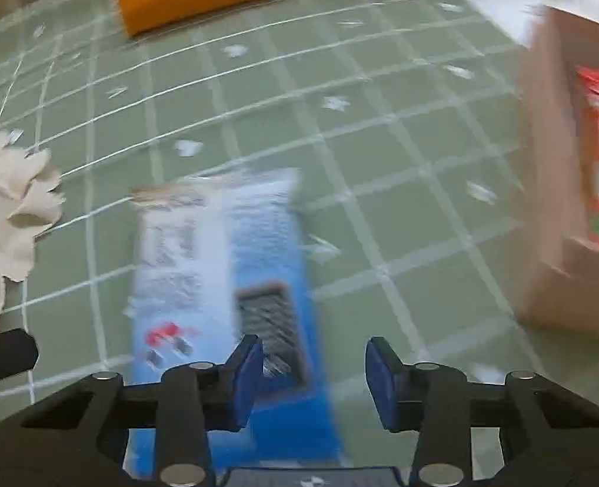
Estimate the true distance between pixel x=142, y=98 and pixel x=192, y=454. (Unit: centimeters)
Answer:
Straight-line distance, pixel x=142, y=98 to pixel x=192, y=454: 30.5 cm.
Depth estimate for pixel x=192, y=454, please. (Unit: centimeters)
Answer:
Judging by eye, pixel x=192, y=454 is 6.2 cm from the camera.
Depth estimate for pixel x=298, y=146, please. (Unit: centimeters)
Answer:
Looking through the camera, pixel x=298, y=146 is about 26.7 cm away.
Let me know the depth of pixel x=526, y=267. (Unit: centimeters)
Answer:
The camera sees pixel x=526, y=267 at a depth of 19.8 cm.
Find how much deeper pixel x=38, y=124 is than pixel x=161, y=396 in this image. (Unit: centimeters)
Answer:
From the camera, pixel x=38, y=124 is more distant than pixel x=161, y=396 by 23.4 cm.
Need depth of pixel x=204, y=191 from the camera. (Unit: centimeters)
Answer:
Relative to the camera, pixel x=204, y=191 sits at a depth of 23.1 cm.
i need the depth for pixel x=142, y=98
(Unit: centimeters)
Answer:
The distance from the camera to pixel x=142, y=98 is 31.0 cm.
